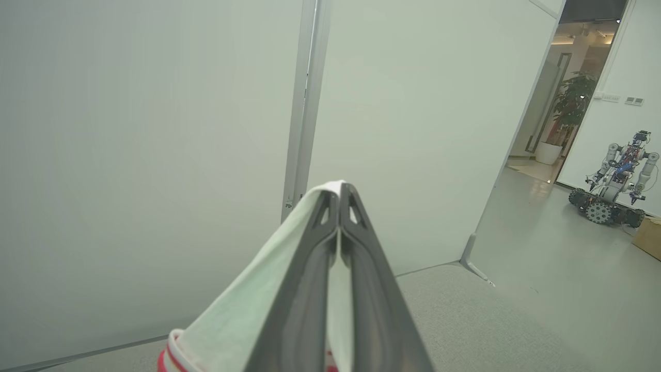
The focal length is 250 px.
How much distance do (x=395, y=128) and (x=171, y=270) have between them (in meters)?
0.768

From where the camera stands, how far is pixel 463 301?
0.655 meters

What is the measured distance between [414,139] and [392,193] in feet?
0.682

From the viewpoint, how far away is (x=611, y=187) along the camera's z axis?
2.520m

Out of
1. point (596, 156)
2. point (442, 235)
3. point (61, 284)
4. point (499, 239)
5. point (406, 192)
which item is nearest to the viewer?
point (61, 284)

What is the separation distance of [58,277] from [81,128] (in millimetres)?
357

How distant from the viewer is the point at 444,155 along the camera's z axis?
3.188 feet

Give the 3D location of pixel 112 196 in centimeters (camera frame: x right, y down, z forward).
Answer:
(-47.4, 3.9, 53.8)

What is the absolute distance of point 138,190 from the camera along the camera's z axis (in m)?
0.558

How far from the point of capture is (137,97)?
0.499 metres

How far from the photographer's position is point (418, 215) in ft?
3.408

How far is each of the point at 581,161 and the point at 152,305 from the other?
15.837ft

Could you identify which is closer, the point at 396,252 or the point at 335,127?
the point at 335,127

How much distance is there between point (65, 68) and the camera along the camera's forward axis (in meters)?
0.431

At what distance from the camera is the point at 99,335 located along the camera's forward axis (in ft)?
2.069

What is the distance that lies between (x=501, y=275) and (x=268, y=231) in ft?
4.710

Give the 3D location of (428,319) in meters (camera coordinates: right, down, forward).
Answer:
(0.227, 0.324, 0.573)

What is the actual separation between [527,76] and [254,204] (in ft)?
3.875

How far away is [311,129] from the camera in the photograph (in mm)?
695

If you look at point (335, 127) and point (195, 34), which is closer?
point (195, 34)

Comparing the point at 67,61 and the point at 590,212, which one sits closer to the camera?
the point at 67,61

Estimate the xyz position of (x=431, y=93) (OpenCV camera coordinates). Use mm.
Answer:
(338, -281, 829)

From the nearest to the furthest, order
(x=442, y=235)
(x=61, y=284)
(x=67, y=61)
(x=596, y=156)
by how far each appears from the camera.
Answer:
(x=67, y=61) < (x=61, y=284) < (x=442, y=235) < (x=596, y=156)
